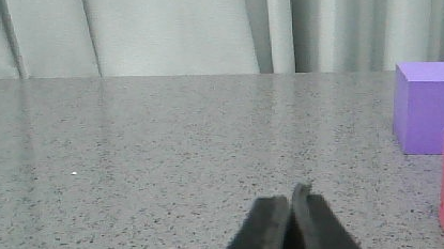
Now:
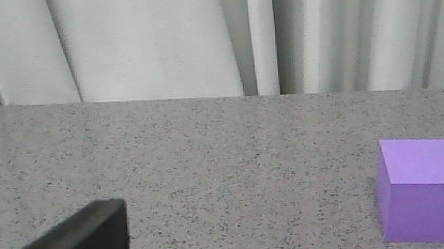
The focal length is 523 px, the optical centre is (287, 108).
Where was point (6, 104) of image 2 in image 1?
[28, 77]
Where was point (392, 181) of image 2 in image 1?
[409, 80]
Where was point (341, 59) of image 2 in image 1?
[357, 43]
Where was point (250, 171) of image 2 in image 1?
[265, 114]
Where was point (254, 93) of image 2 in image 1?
[269, 71]
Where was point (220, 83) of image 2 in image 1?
[237, 60]
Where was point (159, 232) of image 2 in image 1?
[172, 148]
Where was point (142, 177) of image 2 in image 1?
[157, 118]
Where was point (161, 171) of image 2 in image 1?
[175, 114]
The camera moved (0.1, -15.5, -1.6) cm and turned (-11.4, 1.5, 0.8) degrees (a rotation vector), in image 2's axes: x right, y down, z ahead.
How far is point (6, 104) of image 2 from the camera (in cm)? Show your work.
Same point in image 1: (28, 77)
Lens distortion: small
With the camera's turn undone = (28, 77) rotated by (11.4, -1.5, -0.8) degrees = (1, -27)
Parallax in y = -27 - 104 = -131 px
Pixels from centre = -27 - 108 = -135 px
Depth = (focal length * move down - pixels from centre * move ahead) / parallax = (523 * (-15.5) - (-135) * (-1.6)) / (-131) = (-8106.5 - 216) / (-131) = -8322.5 / (-131) = 63.5 cm
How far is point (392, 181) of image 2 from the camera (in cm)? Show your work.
Same point in image 1: (409, 80)
Lens distortion: small
With the camera's turn undone = (409, 80) rotated by (11.4, -1.5, -0.8) degrees = (397, -28)
Parallax in y = -28 - 181 = -209 px
Pixels from centre = -28 - 108 = -136 px
Depth = (focal length * move down - pixels from centre * move ahead) / parallax = (523 * (-15.5) - (-136) * (-1.6)) / (-209) = (-8106.5 - 217.6) / (-209) = -8324.1 / (-209) = 39.8 cm
